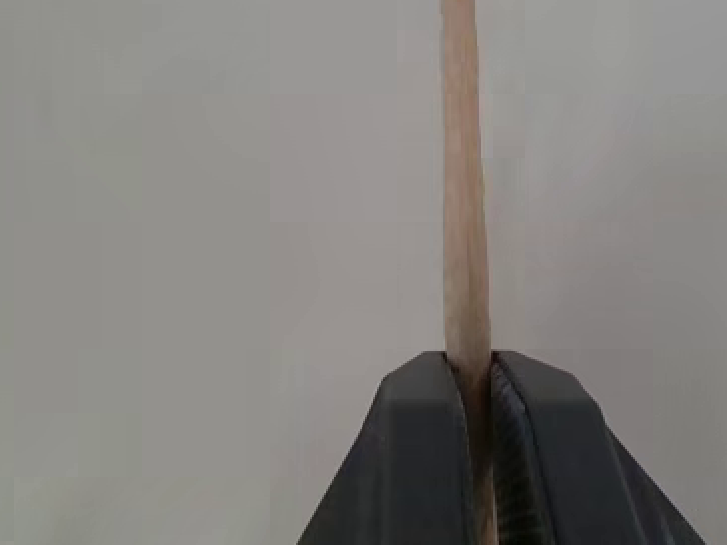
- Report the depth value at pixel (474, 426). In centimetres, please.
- About 9.3 centimetres.
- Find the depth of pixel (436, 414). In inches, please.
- Close to 2.9 inches.
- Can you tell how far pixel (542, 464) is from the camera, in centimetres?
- 6.9 centimetres.
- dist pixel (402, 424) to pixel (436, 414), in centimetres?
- Approximately 0.3 centimetres.
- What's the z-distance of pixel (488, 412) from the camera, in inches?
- 3.6 inches from the camera.
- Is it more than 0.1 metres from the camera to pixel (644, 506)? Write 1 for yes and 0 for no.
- 0
